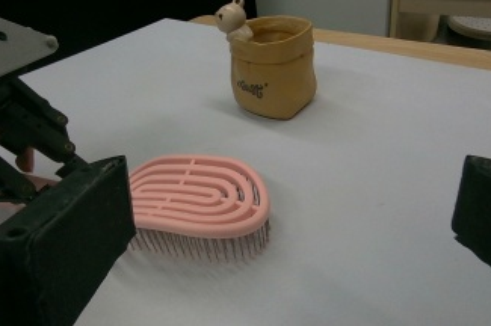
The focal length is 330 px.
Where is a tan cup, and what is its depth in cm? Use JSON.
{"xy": [272, 58], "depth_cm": 27.5}
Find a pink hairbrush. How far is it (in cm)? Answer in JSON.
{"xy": [200, 193], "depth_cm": 20.4}
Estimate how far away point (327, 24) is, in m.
1.592
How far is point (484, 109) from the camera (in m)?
0.281
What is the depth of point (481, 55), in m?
0.398
